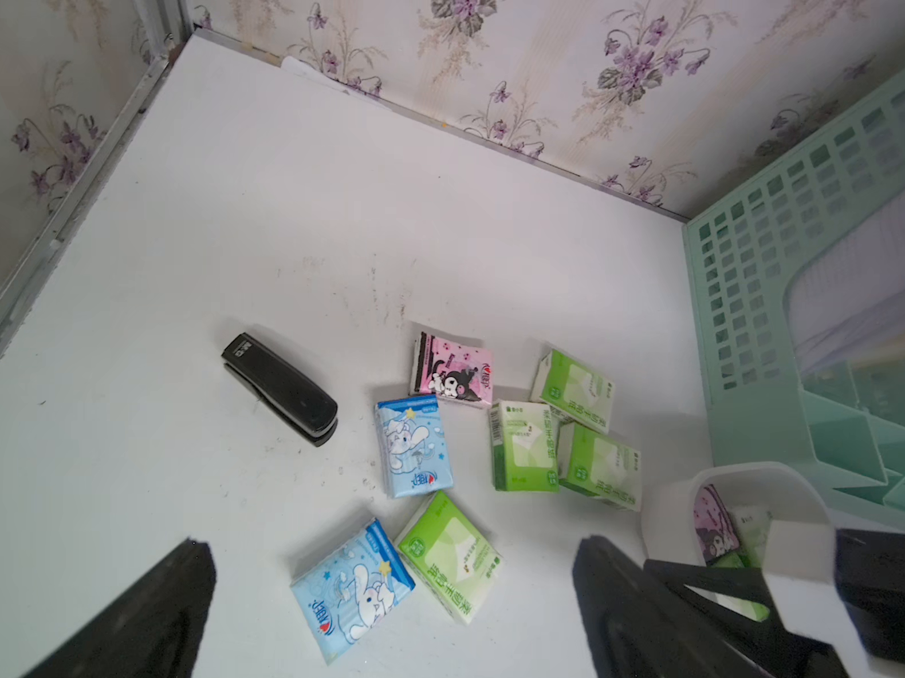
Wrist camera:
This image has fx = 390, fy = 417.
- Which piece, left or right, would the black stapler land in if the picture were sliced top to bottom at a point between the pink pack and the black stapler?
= left
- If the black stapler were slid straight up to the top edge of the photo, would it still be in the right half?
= no
